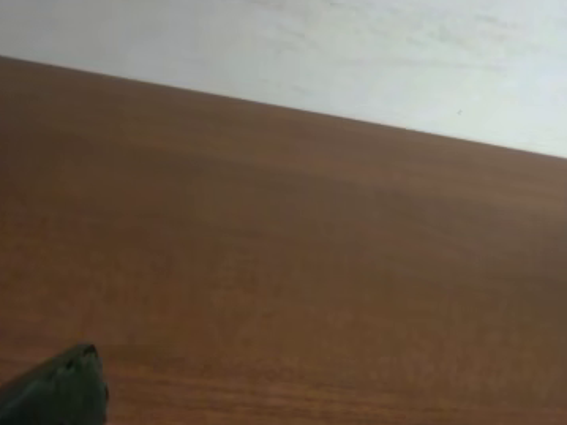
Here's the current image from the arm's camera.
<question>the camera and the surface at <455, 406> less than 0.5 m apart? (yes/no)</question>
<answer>yes</answer>
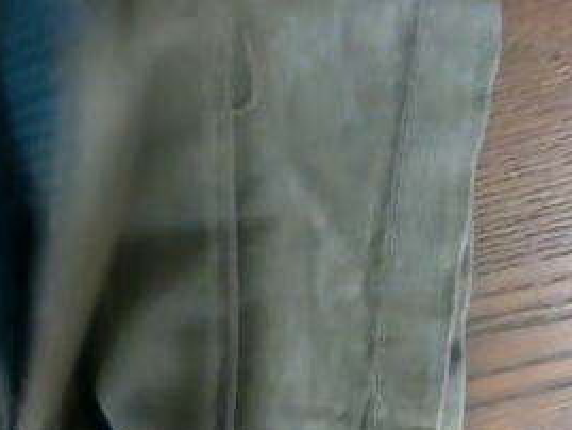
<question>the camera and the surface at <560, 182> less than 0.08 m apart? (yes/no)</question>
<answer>no</answer>
